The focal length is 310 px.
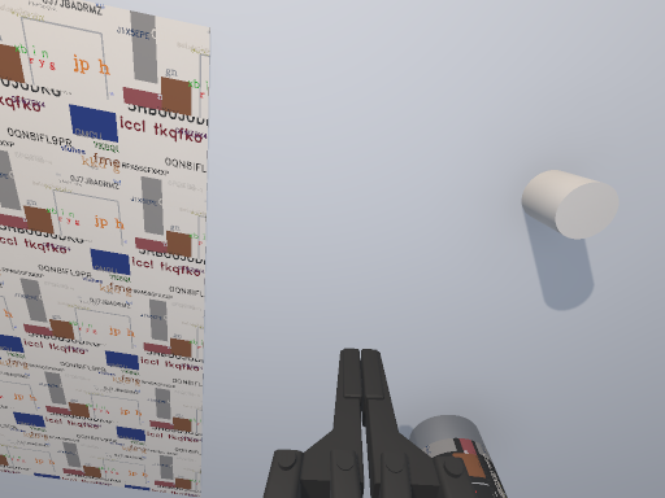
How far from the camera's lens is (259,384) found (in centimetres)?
18.6

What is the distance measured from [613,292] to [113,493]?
35.2cm

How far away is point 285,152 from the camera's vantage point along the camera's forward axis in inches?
5.18

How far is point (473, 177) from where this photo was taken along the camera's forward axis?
13.4 centimetres

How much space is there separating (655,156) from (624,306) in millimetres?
75

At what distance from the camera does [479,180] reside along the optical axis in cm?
13.5

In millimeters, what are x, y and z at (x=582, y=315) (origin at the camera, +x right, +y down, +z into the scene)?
(129, 34, 162)

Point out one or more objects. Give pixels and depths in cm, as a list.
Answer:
- cap [570,202]: 11.3 cm

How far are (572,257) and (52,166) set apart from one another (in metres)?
0.24

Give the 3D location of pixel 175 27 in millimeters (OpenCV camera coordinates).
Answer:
(-57, -80, 114)

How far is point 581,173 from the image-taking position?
0.434ft

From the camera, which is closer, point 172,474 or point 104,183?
point 104,183

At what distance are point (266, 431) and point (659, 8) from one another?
0.27 m

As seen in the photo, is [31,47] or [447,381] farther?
[447,381]

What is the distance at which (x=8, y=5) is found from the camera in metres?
0.11

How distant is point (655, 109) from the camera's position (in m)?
0.12

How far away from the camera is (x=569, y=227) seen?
0.12 m

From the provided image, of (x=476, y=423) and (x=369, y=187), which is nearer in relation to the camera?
(x=369, y=187)
